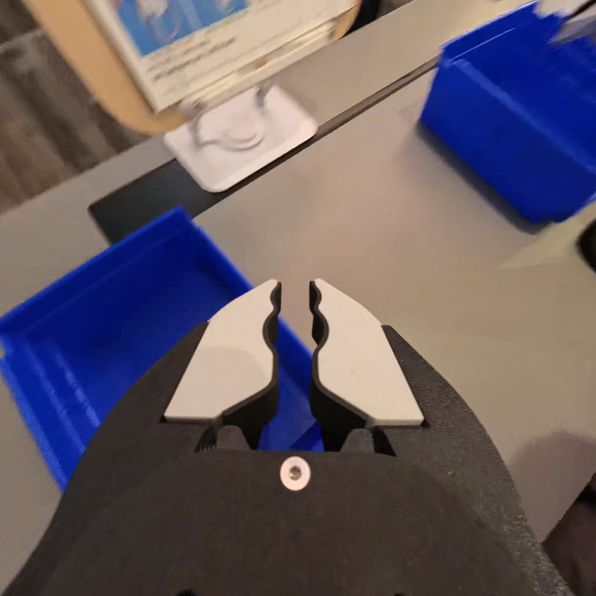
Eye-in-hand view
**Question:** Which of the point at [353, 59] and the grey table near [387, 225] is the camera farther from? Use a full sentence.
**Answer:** Of the two, the point at [353, 59] and the grey table near [387, 225], the farther is the point at [353, 59].

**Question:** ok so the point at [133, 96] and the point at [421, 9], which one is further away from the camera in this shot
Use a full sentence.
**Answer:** Of the point at [133, 96] and the point at [421, 9], the one sitting further away is the point at [421, 9].

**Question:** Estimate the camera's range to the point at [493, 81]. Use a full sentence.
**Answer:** The point at [493, 81] sits 47.6 cm from the camera.

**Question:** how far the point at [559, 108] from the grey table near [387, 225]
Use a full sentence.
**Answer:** The point at [559, 108] and the grey table near [387, 225] sit about 37.7 cm from each other.

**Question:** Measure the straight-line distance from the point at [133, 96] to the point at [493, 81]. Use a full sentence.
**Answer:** Measured point to point, the point at [133, 96] and the point at [493, 81] are 62.0 cm apart.

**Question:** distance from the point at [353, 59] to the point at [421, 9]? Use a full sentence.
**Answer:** The actual distance between the point at [353, 59] and the point at [421, 9] is close to 23.4 cm.

